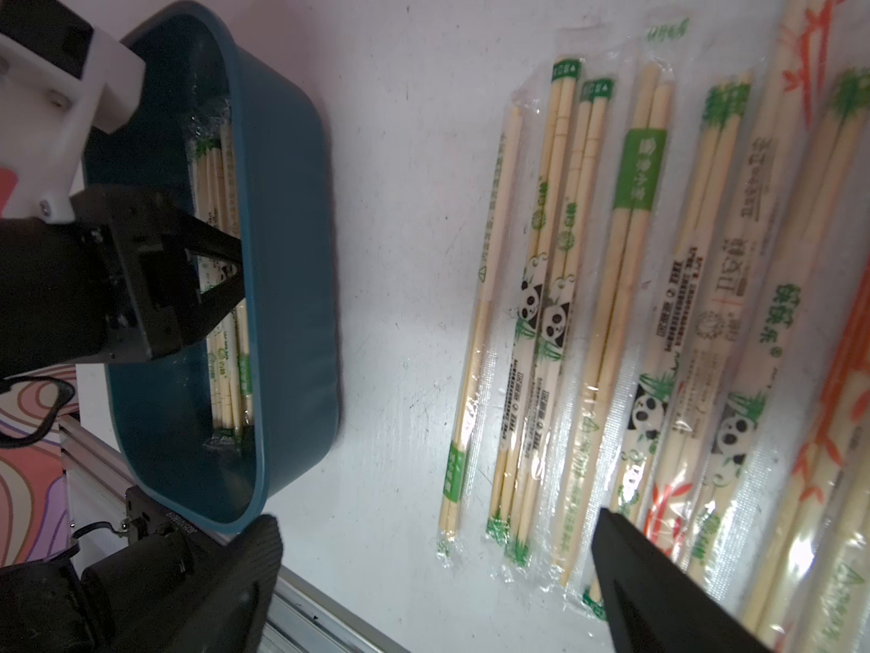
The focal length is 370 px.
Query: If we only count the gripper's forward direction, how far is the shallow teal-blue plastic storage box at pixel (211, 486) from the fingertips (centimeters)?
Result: 10.3 cm
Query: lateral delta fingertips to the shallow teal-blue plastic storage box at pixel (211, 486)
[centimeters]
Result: 15.2 cm left
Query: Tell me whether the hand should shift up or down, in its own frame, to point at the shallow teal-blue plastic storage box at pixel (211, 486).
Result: down
